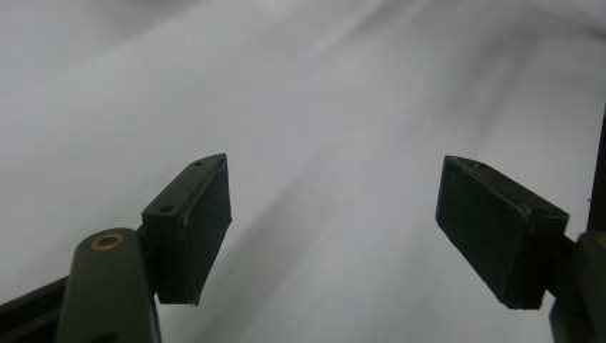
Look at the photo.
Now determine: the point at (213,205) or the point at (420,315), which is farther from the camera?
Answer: Comparing how far the point at (213,205) and the point at (420,315) are from the camera, the farther is the point at (420,315).
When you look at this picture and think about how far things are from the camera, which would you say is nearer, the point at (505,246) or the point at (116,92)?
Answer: In this photo, of the point at (505,246) and the point at (116,92), the one closer to the camera is the point at (505,246).
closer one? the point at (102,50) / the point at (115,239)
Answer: For the point at (102,50) versus the point at (115,239), closer to the camera is the point at (115,239).
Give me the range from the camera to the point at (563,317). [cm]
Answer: The scene depth at the point at (563,317) is 6.4 cm.
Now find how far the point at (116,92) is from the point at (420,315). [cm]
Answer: The point at (420,315) and the point at (116,92) sit about 18.8 cm from each other.
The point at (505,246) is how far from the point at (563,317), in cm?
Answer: The 3D distance between the point at (563,317) and the point at (505,246) comes to 1.7 cm.
